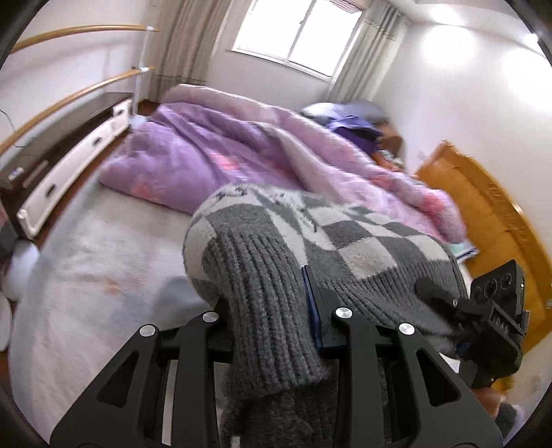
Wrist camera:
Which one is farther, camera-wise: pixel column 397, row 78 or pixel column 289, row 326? pixel column 397, row 78
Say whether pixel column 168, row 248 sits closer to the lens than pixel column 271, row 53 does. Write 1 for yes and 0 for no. 1
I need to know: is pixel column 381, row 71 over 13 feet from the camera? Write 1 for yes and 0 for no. 0
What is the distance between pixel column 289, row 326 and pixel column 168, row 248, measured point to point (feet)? 1.5 feet
